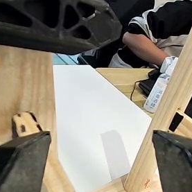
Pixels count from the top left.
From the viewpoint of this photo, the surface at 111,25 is 9.4 cm away.
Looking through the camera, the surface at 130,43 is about 99.7 cm away.
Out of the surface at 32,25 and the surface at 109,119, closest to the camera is the surface at 32,25.
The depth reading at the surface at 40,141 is 8.7 cm.
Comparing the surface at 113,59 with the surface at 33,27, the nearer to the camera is the surface at 33,27.
